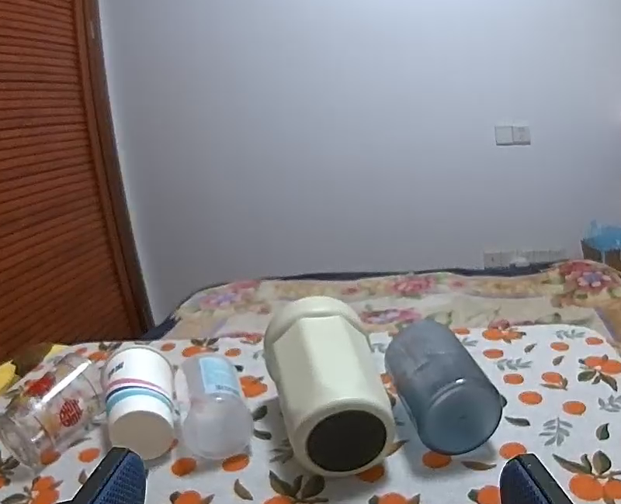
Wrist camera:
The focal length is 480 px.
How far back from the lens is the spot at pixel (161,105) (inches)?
Approximately 91.4 in.
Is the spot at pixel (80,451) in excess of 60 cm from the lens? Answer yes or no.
No.
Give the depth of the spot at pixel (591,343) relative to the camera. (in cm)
Approximately 43.2 cm.
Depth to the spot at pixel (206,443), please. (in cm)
Approximately 32.8 cm.
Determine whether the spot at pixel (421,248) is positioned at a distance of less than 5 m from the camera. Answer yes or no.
Yes.
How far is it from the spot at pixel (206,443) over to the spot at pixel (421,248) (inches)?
Approximately 81.7 in.
